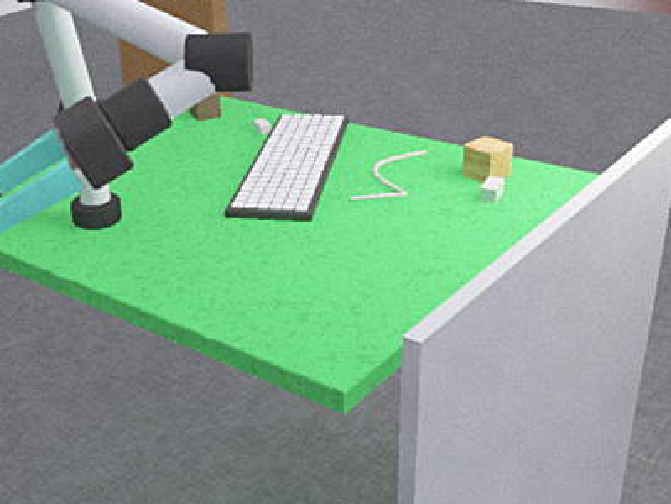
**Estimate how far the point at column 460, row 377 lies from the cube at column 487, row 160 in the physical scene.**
~0.6 m

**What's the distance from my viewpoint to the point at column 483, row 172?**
~1.5 m

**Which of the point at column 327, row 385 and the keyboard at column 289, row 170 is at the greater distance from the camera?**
The keyboard at column 289, row 170

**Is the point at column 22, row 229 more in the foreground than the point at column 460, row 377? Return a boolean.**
False

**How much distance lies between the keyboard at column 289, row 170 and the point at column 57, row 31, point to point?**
~0.5 m

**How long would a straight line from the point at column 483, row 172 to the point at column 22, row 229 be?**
~0.7 m

